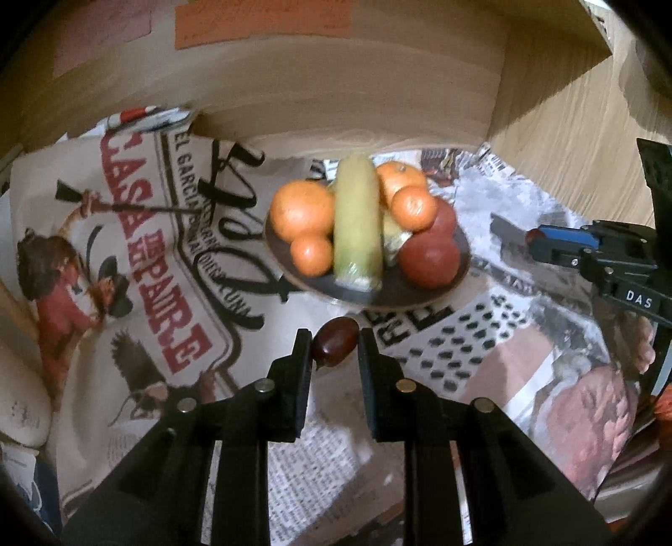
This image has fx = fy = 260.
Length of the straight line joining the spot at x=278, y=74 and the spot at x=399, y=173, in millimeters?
188 mm
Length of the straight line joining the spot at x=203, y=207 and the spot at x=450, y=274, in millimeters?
214 mm
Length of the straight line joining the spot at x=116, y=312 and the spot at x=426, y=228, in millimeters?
277 mm
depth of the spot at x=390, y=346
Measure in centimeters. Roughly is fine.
17 cm
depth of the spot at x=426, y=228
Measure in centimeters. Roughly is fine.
20 cm
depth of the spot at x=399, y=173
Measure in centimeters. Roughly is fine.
24 cm
